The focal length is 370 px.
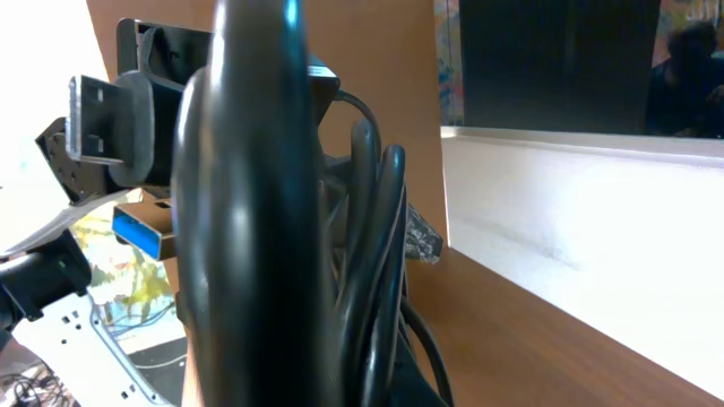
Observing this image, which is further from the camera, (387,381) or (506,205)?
(506,205)

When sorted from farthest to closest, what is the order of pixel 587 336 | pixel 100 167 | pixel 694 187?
pixel 587 336 → pixel 694 187 → pixel 100 167

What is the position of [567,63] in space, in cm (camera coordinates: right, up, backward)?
(58.2, 38.6, -101.9)

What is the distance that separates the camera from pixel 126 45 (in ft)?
0.742

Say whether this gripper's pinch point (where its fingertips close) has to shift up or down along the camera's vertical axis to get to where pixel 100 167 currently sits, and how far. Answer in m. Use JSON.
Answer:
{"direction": "up", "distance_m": 0.057}

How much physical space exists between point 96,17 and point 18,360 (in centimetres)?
262.4

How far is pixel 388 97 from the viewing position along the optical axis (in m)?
1.014

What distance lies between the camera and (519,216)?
890 millimetres

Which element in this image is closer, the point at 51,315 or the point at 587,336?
the point at 51,315

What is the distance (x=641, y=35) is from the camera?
995 mm

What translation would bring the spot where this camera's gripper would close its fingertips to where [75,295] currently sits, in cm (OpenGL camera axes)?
(-31.3, -6.9, -30.6)

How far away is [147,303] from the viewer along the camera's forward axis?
2.489 m

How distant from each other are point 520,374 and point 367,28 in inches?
33.84

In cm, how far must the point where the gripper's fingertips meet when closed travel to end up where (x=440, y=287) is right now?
93.5

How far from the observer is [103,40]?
0.755m

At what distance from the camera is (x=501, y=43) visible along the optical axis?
1.036 metres

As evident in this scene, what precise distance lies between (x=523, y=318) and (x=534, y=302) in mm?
73

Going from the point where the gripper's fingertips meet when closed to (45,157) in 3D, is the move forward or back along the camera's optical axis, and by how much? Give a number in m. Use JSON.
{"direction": "forward", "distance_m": 0.168}

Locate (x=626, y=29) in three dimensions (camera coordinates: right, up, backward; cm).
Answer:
(72.8, 46.9, -99.1)

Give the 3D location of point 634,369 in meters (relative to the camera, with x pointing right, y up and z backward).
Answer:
(0.483, -0.294, -0.639)

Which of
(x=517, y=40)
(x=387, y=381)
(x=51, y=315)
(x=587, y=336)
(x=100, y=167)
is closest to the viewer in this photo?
(x=387, y=381)

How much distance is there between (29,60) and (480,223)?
2432mm

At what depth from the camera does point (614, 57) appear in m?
1.005

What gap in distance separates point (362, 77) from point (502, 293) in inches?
26.14

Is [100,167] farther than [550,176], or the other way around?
[550,176]

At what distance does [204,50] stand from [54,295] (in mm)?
349

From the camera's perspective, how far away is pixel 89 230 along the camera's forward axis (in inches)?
88.97
